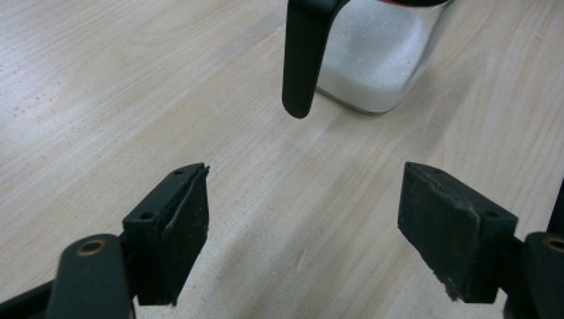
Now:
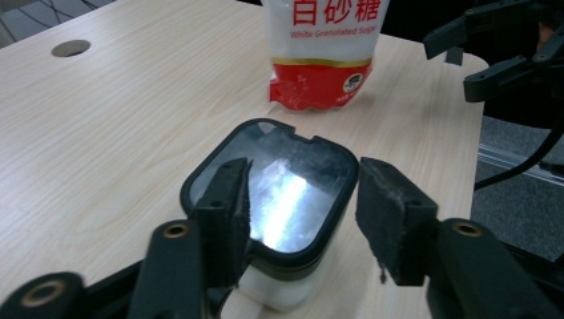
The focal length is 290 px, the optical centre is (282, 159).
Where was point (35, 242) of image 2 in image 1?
[105, 38]
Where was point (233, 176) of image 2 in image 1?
on the gripper
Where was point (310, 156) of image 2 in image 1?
moved
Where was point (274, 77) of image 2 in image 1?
out of view
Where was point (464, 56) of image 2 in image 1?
out of view
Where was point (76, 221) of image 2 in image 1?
[144, 25]
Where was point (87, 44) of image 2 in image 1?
out of view
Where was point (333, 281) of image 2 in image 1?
[424, 100]
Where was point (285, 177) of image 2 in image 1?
out of view
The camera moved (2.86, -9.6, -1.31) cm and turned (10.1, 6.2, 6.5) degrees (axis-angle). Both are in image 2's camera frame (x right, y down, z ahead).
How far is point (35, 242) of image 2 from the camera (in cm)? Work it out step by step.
In image 1: (105, 38)
Lens distortion: small
With the camera's turn undone = (105, 38) rotated by (-10.1, -6.2, -6.5) degrees = (59, 110)
Parallax in y = 110 - 242 = -132 px
Pixels from centre = 110 - 159 = -49 px
Depth = (focal length × move down - pixels from centre × move ahead) / parallax = (290 × (-9.6) - (-49) × (-1.31)) / (-132) = (-2784 - 64.19) / (-132) = -2848.19 / (-132) = 21.6 cm
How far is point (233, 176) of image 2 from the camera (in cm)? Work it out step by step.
In image 1: it moves with the camera, so can't triangulate
Depth by eye ≈ 9.2 cm
